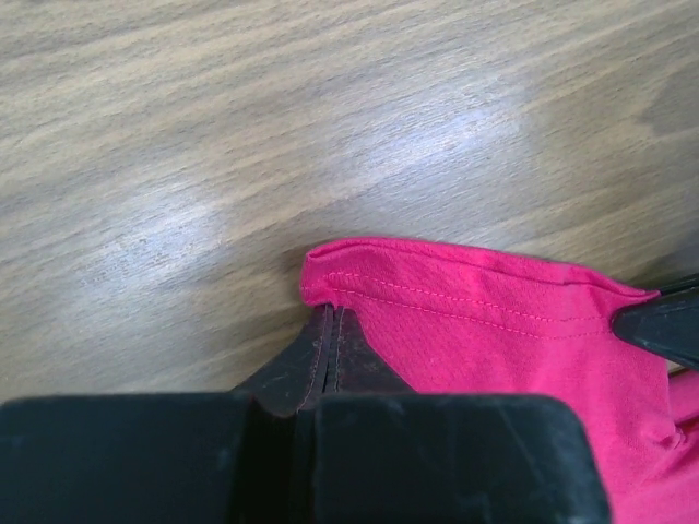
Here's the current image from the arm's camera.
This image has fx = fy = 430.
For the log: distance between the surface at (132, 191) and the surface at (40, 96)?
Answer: I get 3.5 cm.
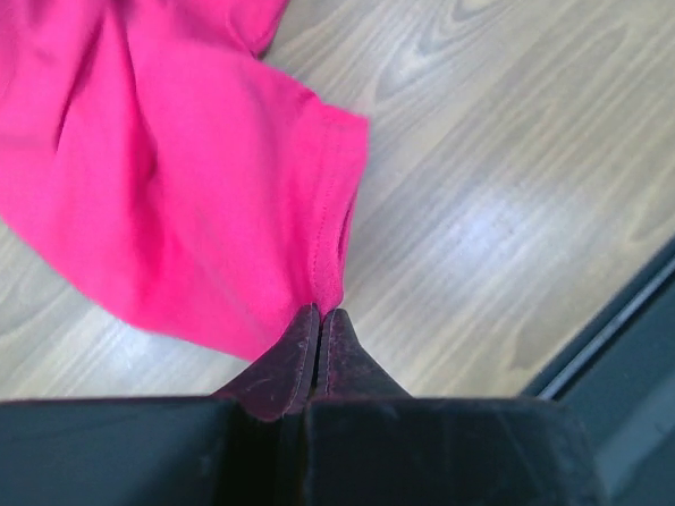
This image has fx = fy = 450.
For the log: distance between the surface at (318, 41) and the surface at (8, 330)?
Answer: I get 23.9 cm.
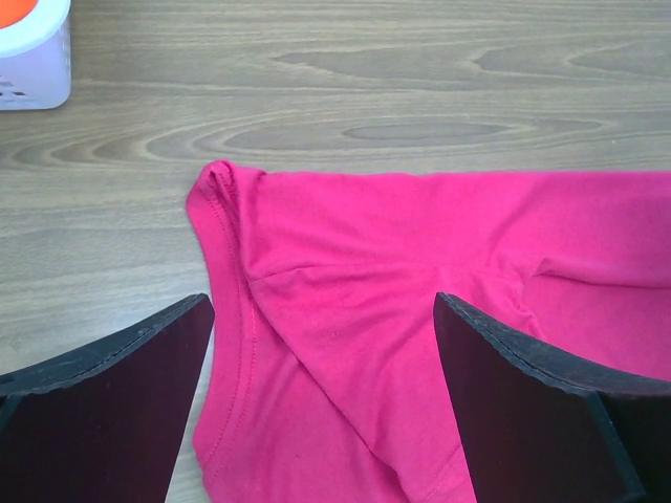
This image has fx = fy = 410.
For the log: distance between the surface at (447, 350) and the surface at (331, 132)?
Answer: I get 24.2 cm.
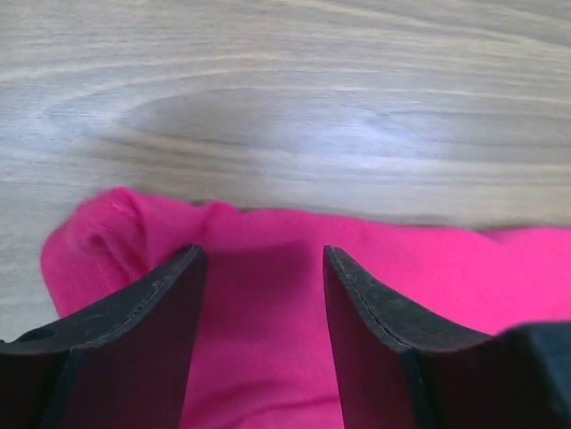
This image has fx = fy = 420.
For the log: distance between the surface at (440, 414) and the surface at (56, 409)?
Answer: I get 5.0 cm.
